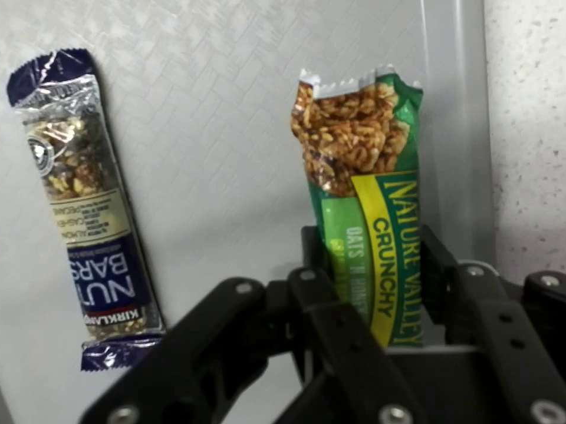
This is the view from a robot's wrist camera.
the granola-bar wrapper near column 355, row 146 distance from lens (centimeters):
14
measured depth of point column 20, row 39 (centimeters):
20
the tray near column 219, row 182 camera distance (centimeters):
22
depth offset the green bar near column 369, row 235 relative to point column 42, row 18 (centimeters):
-6
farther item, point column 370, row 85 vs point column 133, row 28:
point column 133, row 28
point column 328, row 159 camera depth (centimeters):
14
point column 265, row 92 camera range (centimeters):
20
